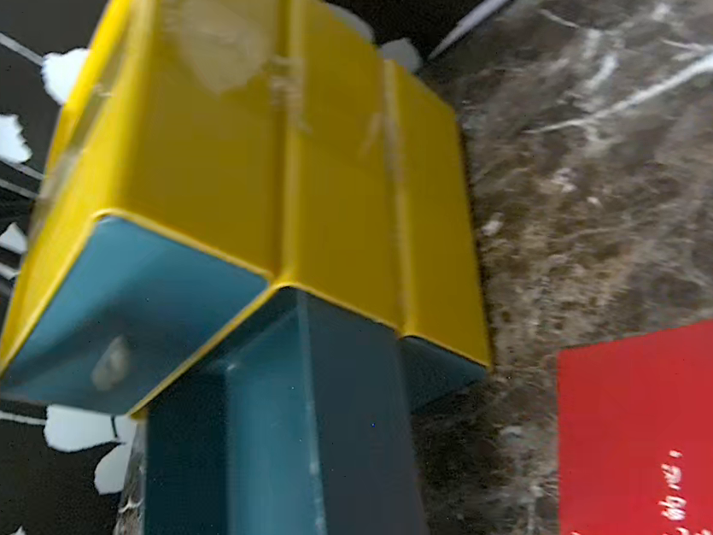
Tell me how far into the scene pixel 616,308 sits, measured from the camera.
0.288m
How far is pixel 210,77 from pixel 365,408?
0.159m
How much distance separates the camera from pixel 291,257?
0.262m
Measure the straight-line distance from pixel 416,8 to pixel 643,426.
0.377m
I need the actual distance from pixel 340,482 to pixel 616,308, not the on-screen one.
0.166m
